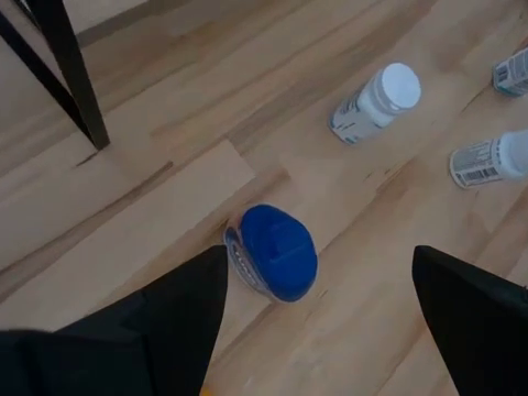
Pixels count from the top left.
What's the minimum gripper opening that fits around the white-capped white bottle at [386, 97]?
approx. 3.9 centimeters
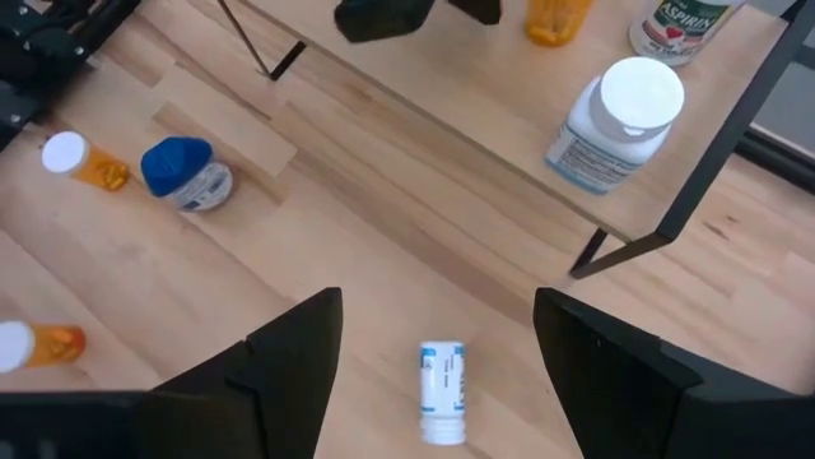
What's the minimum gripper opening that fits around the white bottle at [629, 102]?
approx. 4.8 centimeters
